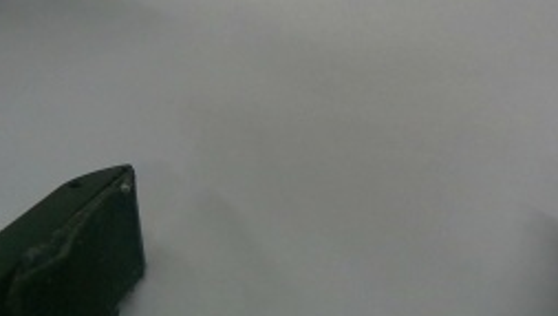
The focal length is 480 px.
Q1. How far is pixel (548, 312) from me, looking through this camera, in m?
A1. The camera is 0.090 meters from pixel (548, 312).

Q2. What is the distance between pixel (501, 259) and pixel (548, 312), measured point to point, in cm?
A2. ~1.3 centimeters

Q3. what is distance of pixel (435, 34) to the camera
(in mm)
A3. It's about 132 millimeters away.

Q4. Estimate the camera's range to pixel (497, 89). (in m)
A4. That's 0.120 meters.

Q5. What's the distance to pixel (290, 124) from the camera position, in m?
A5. 0.119 meters from the camera.

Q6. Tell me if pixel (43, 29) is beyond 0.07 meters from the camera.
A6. yes

